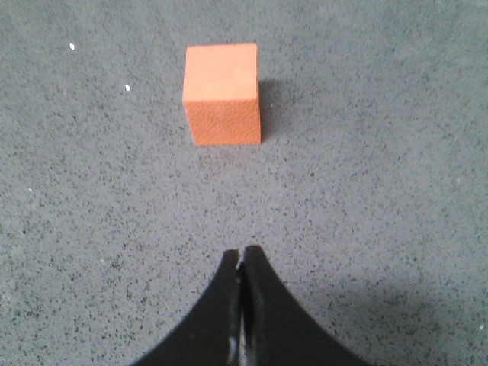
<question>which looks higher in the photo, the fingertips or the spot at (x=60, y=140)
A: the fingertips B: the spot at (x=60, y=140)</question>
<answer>B</answer>
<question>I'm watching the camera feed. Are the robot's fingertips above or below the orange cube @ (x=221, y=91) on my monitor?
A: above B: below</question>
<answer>B</answer>
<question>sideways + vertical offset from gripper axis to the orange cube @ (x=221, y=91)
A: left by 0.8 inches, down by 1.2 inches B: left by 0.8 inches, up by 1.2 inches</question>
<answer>B</answer>
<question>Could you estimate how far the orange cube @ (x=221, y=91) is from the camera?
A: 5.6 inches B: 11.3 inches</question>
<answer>B</answer>
